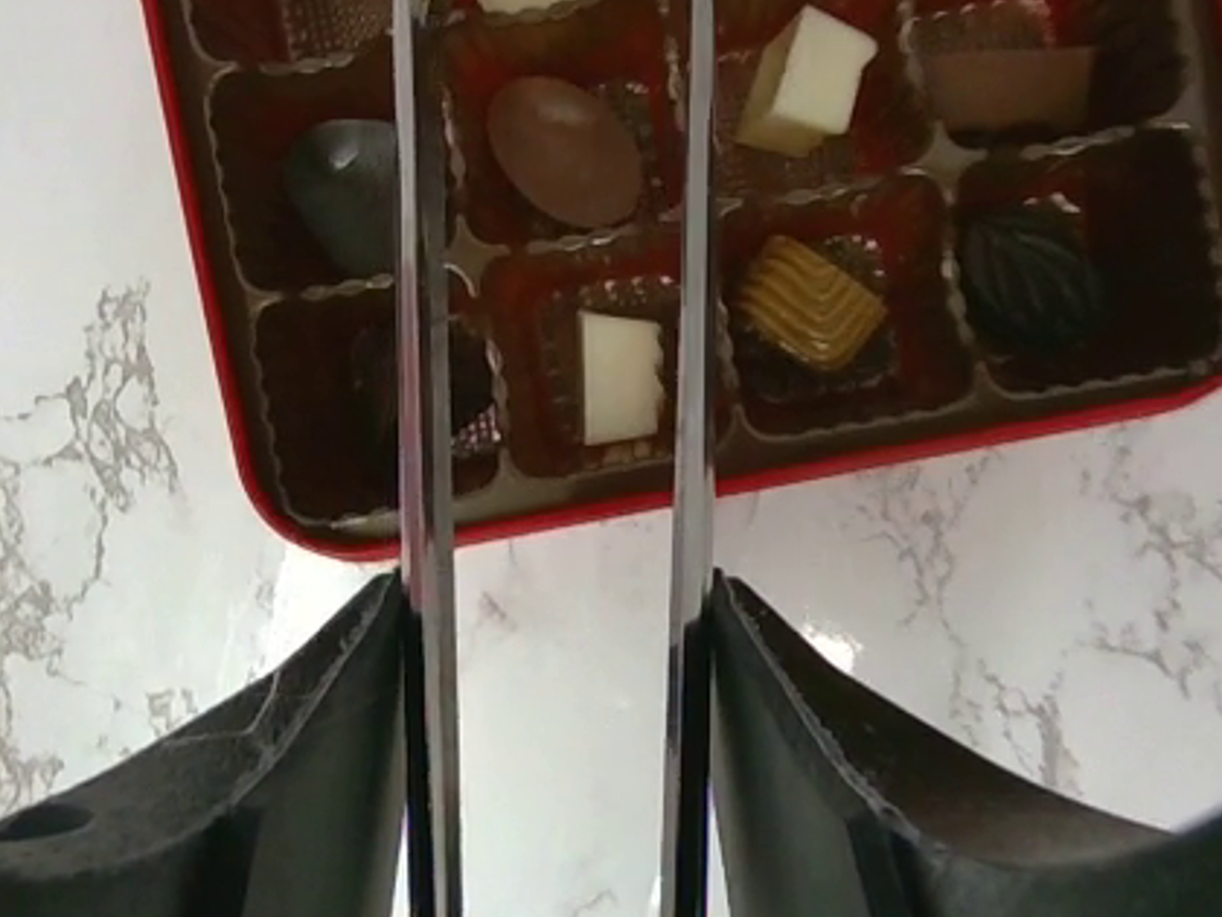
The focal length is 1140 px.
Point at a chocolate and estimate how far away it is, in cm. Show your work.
Pixel: (565, 152)
Edges: (523, 195), (610, 108)
Size in the image = sqrt((610 - 523)**2 + (195 - 108)**2) = 123 px
Real size ~ 2.5 cm
Depth = focal length * real size / size in the image = 1140 * 2.5 / 123 = 23.2 cm
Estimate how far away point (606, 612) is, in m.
0.258
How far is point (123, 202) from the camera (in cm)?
26.2
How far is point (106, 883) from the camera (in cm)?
4.9
